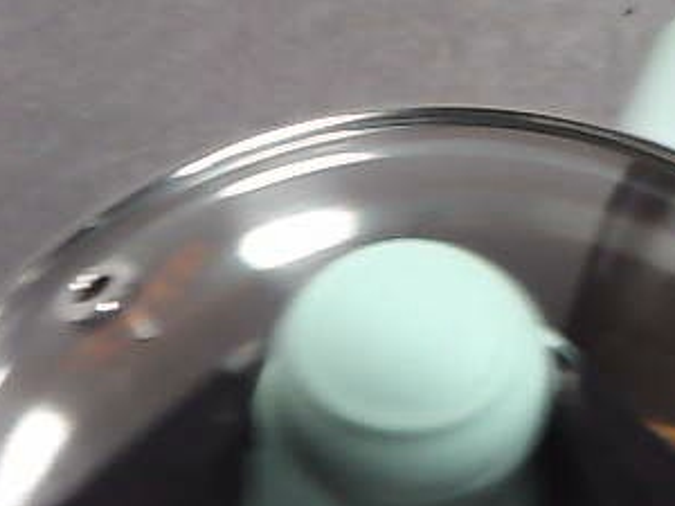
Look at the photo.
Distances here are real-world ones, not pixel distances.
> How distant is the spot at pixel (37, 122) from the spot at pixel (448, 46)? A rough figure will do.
178 millimetres
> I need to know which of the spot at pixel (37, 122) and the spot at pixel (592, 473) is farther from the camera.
the spot at pixel (37, 122)
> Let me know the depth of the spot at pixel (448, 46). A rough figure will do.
435 millimetres
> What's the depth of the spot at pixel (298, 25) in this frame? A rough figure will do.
456 millimetres
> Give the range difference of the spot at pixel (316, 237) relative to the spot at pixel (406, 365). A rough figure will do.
92 millimetres
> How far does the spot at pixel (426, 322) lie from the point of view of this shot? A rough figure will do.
111 millimetres
